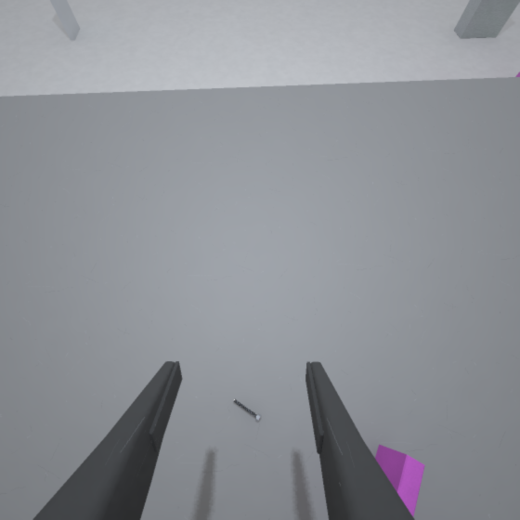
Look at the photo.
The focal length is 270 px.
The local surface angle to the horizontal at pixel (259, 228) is 0°.
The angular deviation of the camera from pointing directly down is 27°.
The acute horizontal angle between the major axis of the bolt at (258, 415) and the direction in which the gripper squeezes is 31°.
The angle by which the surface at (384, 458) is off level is 90°.
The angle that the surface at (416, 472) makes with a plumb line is 90°.
